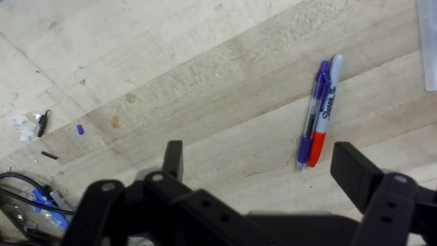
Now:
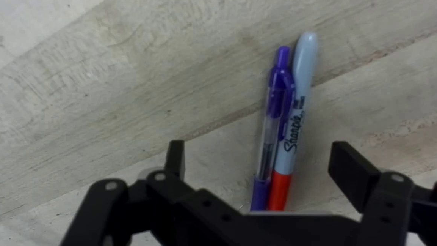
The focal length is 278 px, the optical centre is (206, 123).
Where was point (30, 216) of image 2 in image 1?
[155, 164]
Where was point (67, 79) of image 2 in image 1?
[203, 77]
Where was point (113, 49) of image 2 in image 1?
[232, 61]
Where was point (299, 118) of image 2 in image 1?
[332, 99]
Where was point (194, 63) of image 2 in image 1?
[275, 69]
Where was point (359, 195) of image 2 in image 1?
on the gripper
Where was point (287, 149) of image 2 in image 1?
[324, 116]
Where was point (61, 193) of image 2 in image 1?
hidden
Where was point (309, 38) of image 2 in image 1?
[339, 56]
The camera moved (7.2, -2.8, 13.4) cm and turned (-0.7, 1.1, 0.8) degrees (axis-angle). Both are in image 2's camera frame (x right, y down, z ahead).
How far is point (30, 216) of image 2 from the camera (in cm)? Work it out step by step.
Same point in image 1: (155, 164)
Lens distortion: small
With the camera's turn undone = (155, 164) rotated by (0.7, -1.1, -0.8) degrees = (150, 161)
Disparity in x = 150 - 30 = 120 px
Pixels from centre = 150 - 206 = -56 px
Depth = (focal length · move right - pixels from centre · move ahead) / disparity = (278 · 7.2 - (-56) · 13.4) / 120 = (2001.6 - (-750.4)) / 120 = 2752 / 120 = 22.9 cm
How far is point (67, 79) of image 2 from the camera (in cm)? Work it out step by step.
Same point in image 1: (203, 77)
Lens distortion: small
With the camera's turn undone = (203, 77) rotated by (0.7, -1.1, -0.8) degrees = (197, 74)
Disparity in x = 197 - 67 = 130 px
Pixels from centre = 197 - 206 = -9 px
Depth = (focal length · move right - pixels from centre · move ahead) / disparity = (278 · 7.2 - (-9) · 13.4) / 130 = (2001.6 - (-120.6)) / 130 = 2122.2 / 130 = 16.3 cm
